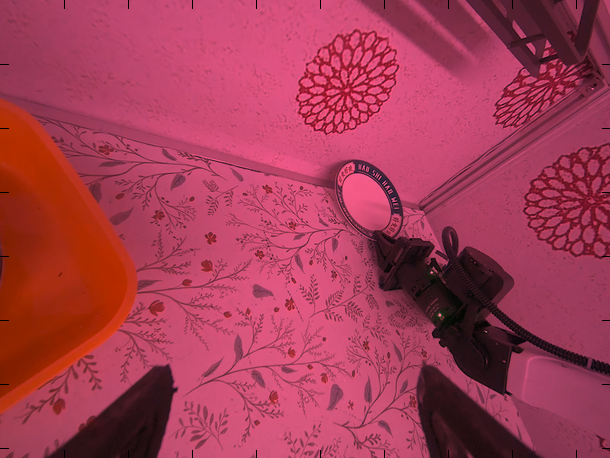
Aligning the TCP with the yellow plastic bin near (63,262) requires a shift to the left.
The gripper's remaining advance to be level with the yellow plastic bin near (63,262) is 162 mm.
